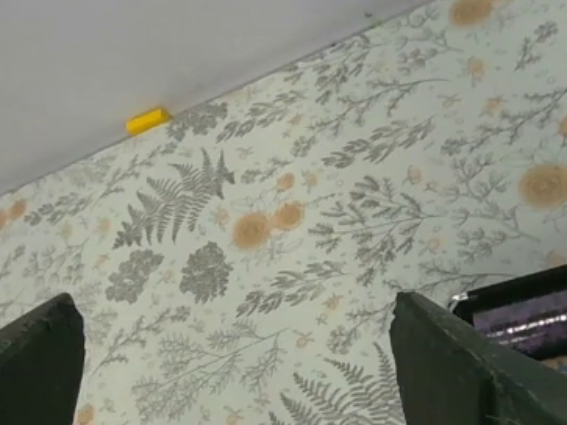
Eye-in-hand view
more distant of point (500, 117) / point (497, 385):
point (500, 117)
depth at point (517, 224):
534 millimeters
depth reading for point (219, 357):
601 millimeters
farther object (point (138, 105) | point (278, 330)):
point (138, 105)
point (247, 57) depth value:
723 millimeters
point (219, 357) distance from point (278, 330):
61 millimeters
point (517, 224) / point (247, 57) distance:
339 millimeters
